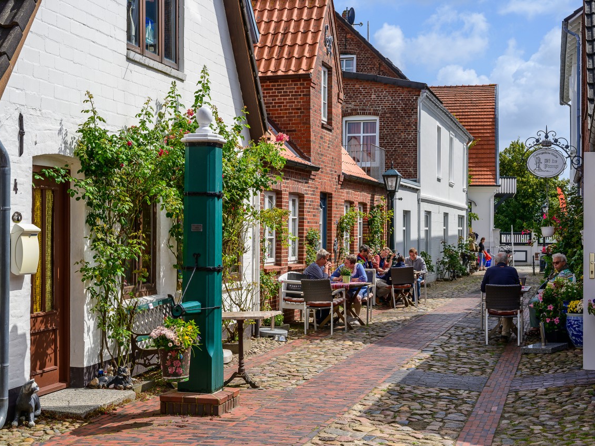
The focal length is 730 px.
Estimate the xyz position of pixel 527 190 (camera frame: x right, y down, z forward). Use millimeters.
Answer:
(14094, -1991, 44584)

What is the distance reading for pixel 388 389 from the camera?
27.7 feet

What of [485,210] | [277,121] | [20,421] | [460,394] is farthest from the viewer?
[485,210]

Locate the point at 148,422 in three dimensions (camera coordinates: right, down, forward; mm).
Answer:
(-1385, 1858, 6840)

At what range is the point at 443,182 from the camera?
28.7 m

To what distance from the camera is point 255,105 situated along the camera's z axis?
40.2 feet

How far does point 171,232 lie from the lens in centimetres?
963

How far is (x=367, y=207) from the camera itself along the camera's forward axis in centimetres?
2029

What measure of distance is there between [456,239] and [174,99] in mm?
23502

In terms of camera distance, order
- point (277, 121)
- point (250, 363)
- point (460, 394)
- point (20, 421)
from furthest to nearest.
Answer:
point (277, 121) → point (250, 363) → point (460, 394) → point (20, 421)

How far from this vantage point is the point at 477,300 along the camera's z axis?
1938 cm

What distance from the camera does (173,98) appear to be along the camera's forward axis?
31.6ft

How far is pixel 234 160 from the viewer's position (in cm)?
1026

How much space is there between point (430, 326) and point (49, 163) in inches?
338

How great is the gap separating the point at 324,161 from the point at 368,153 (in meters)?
7.56

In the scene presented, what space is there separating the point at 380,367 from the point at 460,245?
2038 centimetres

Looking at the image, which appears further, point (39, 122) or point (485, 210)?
point (485, 210)

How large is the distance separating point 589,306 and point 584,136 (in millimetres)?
8459

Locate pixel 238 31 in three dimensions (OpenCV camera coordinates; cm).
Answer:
(-96, -310, 1186)

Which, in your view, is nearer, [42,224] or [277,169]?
[42,224]

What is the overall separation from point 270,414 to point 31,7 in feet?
14.7

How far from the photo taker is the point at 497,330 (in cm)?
1305
